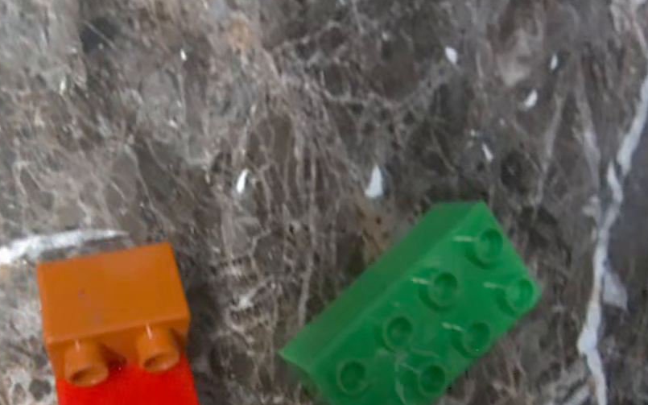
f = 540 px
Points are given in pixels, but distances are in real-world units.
- How distant is the point at (470, 83) from the point at (596, 340)?
- About 9.0 centimetres.
- Depth estimate for the point at (596, 340), please.
- Its depth is about 21.0 centimetres.
- Checking: how far is the point at (465, 114) from the point at (397, 121)?
- The distance is about 2.2 centimetres.
